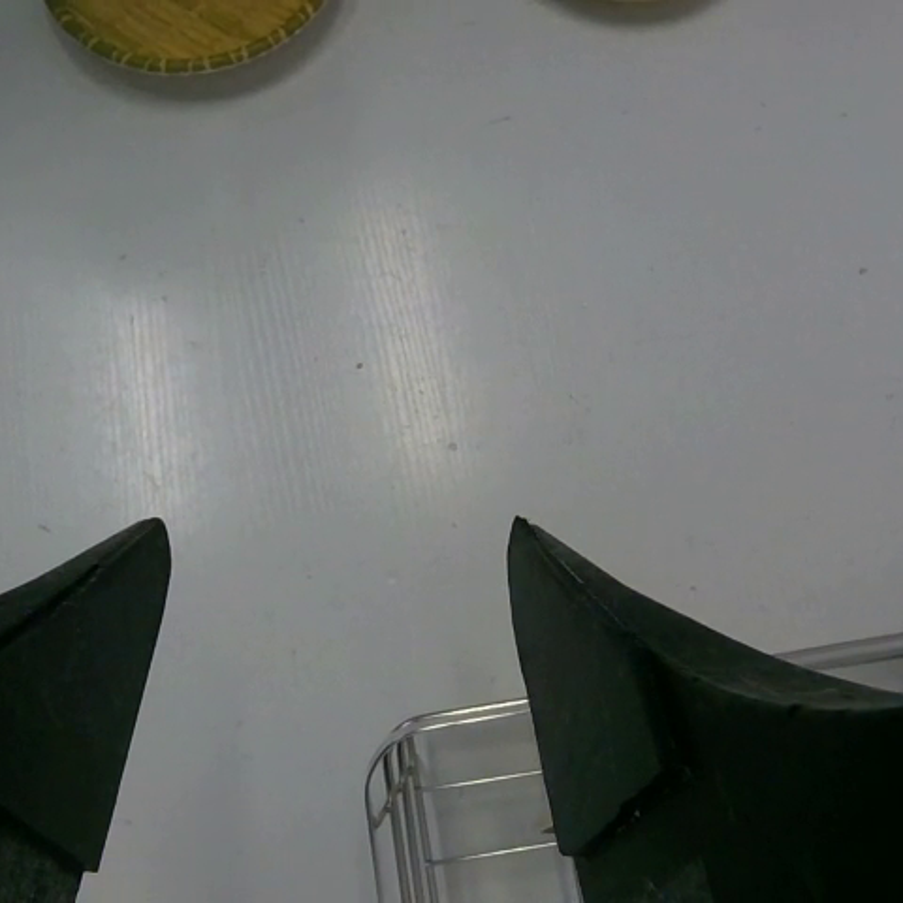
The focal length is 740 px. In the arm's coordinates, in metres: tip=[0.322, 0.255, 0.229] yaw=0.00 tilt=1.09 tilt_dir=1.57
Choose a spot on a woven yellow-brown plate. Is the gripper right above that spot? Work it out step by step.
Woven yellow-brown plate: pixel (151, 36)
Going straight down, the gripper lands at: (361, 579)
Offset right in the image ~ -0.116 m
Offset up in the image ~ 0.298 m
Image right, in the arm's axes = (cos(yaw), sin(yaw)) = (cos(0.00), sin(0.00)) = (1.000, 0.000)
Image up, in the arm's axes = (-sin(yaw), cos(yaw)) = (0.000, 1.000)
Move = offset right * image right + offset up * image up = -0.116 * (1.000, 0.000) + 0.298 * (0.000, 1.000) = (-0.116, 0.298) m
New position = tip + move = (0.322, 0.255) + (-0.116, 0.298) = (0.206, 0.553) m
Length of the move = sqrt((-0.116)**2 + 0.298**2) = 0.320 m
Lined up (within 0.02 m)? 0.320 >= 0.02, so no
